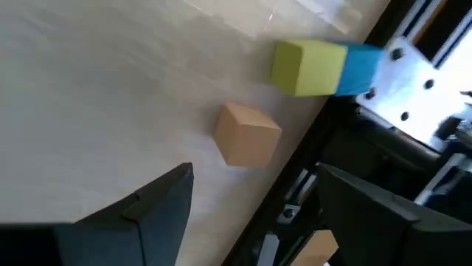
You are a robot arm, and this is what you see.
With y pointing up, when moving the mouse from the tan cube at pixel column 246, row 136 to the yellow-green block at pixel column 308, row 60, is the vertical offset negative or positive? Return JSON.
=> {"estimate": "positive"}
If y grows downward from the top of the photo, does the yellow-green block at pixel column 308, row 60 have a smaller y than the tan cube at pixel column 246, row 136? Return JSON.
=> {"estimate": "yes"}
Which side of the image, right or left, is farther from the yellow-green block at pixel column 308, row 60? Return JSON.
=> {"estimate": "left"}
